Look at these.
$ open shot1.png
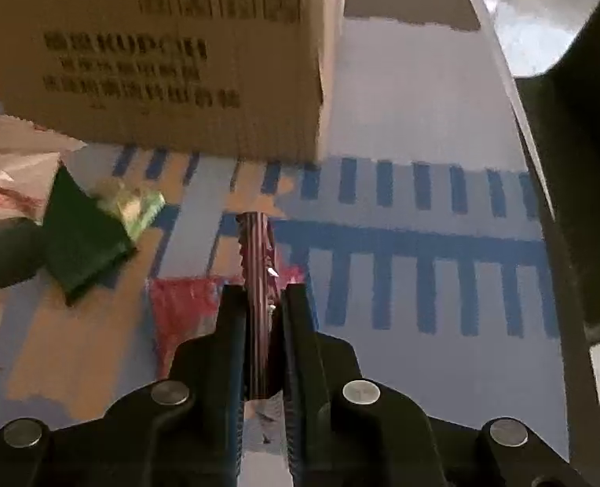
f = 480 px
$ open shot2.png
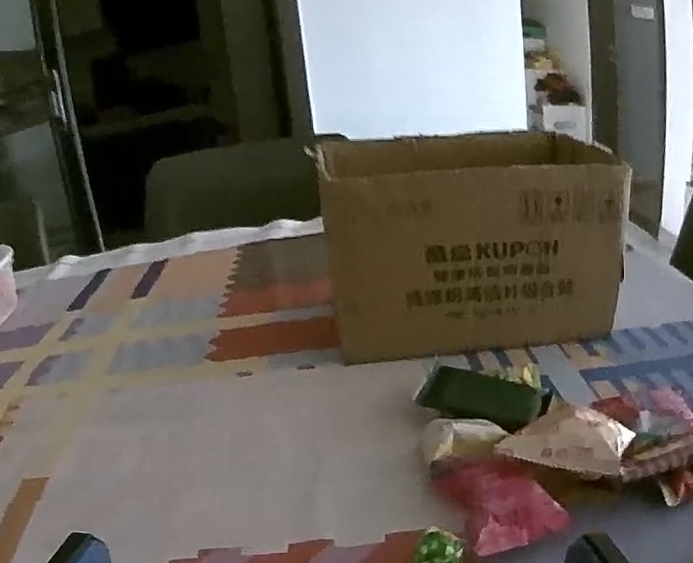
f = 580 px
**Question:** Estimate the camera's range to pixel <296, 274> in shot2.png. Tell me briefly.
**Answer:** 0.652 m, roughly.

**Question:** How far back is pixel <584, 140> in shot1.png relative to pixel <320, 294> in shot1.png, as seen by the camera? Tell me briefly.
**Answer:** Around 0.380 m deeper.

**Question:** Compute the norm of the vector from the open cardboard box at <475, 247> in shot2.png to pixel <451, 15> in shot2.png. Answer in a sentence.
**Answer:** I'd say 1.268 m.

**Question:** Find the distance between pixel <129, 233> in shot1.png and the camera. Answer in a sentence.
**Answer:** The camera is 0.258 m from pixel <129, 233> in shot1.png.

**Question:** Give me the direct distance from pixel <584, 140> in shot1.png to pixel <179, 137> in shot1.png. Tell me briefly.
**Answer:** Around 0.616 m.

